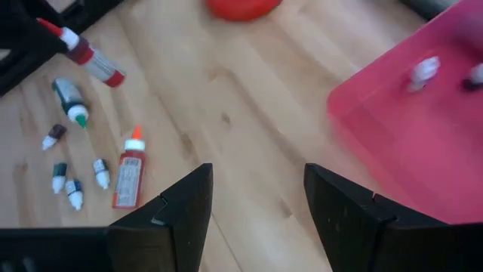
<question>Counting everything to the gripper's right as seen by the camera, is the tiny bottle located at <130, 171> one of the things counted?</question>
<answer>no</answer>
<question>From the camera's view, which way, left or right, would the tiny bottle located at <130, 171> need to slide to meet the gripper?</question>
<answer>right</answer>
